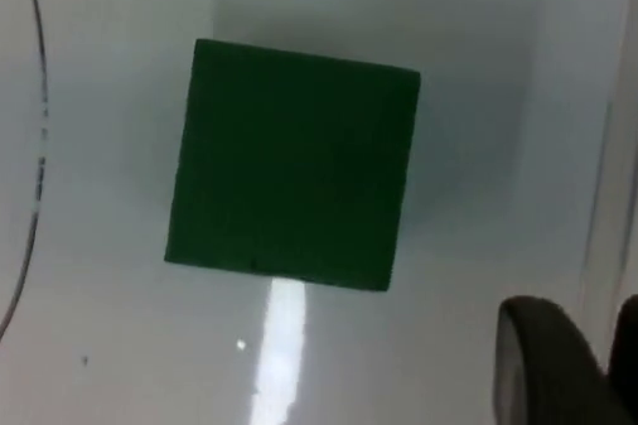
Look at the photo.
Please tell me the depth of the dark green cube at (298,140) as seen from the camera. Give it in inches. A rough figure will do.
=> 7
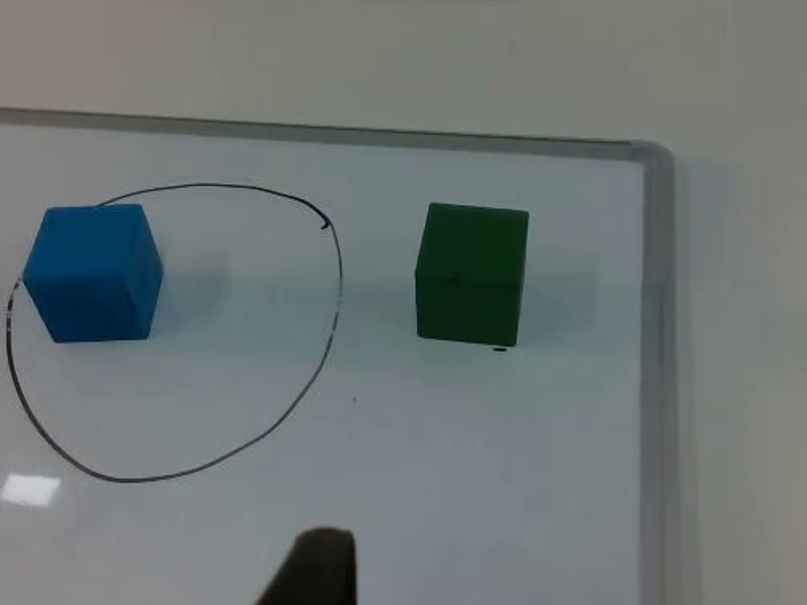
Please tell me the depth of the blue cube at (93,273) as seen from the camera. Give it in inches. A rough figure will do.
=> 18
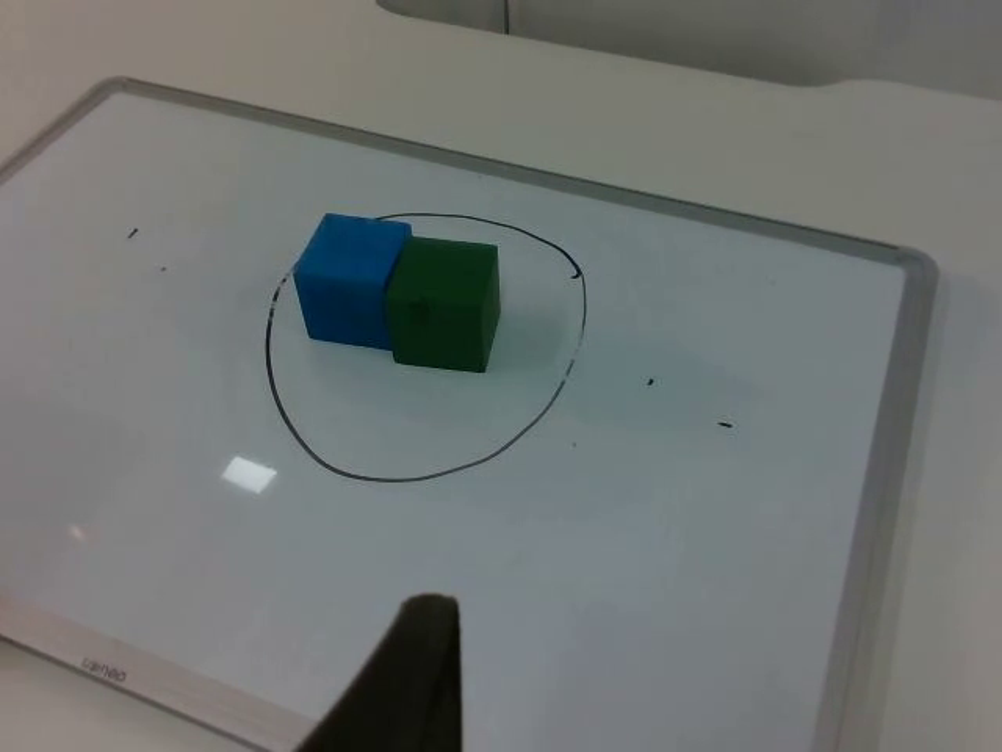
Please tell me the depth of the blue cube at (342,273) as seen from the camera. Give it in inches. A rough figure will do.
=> 19
